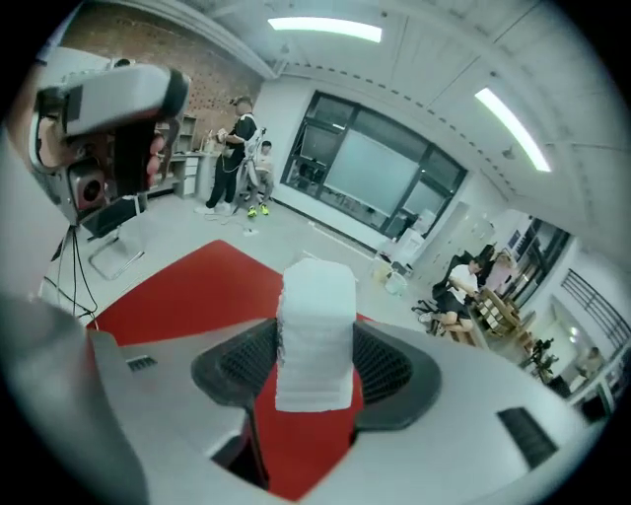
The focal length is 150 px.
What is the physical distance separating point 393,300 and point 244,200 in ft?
10.26

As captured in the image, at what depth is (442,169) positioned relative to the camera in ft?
7.46

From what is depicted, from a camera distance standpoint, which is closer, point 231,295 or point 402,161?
point 231,295

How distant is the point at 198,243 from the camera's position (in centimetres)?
140.6

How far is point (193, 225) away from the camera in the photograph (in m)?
1.58

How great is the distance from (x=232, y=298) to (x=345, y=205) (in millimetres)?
3151

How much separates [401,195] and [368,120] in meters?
1.68

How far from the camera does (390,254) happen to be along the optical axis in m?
2.65

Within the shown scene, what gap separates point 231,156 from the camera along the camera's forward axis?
1632 mm

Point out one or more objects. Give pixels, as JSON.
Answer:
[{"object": "white folded paper wad", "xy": [315, 317]}]

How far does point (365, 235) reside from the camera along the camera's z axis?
309.5 centimetres

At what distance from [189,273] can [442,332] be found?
2.80 metres

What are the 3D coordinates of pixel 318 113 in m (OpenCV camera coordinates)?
(0.067, -2.828, 2.456)

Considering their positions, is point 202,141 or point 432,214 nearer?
point 202,141

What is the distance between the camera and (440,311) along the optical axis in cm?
163.2

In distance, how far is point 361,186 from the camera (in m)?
2.90

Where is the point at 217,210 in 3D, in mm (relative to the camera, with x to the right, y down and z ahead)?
(-1534, -610, 2034)

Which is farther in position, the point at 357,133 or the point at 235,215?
the point at 357,133
